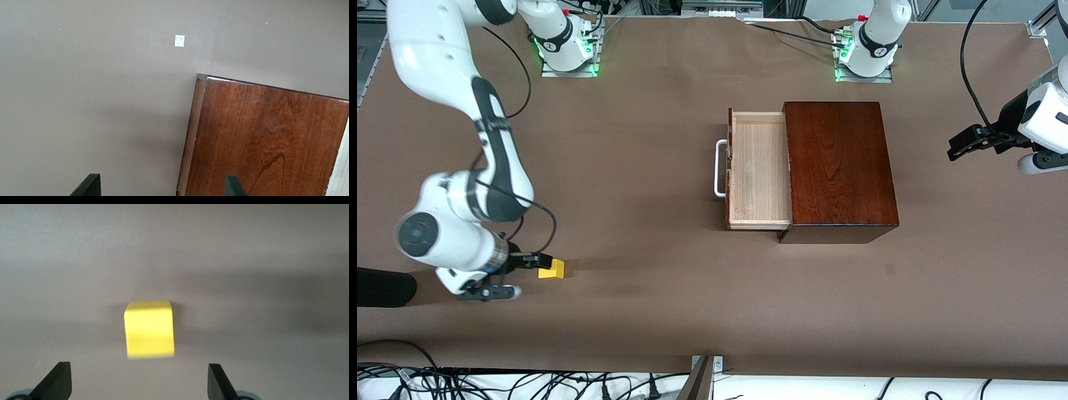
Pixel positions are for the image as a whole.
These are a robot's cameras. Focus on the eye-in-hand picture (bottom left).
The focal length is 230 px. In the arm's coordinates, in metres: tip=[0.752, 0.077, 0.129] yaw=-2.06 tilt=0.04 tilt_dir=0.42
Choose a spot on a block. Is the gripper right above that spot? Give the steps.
Block: pixel (149, 329)
Spot straight below the gripper: (148, 337)
Gap right in the picture ≈ 0.001 m
Gap up in the picture ≈ 0.009 m
Picture right, in the arm's axes = (cos(yaw), sin(yaw)) = (cos(-2.06), sin(-2.06)) = (-0.470, -0.883)
Picture up, in the arm's axes = (-sin(yaw), cos(yaw)) = (0.883, -0.470)
Move = gap right × picture right + gap up × picture up = 0.001 × (-0.470, -0.883) + 0.009 × (0.883, -0.470) = (0.007, -0.005) m
Target = tip + move = (0.752, 0.077) + (0.007, -0.005) = (0.759, 0.072) m
Length of the move = √(0.007² + (-0.005)²) = 0.009 m
Lined up (within 0.02 m)? 0.009 < 0.02, so yes
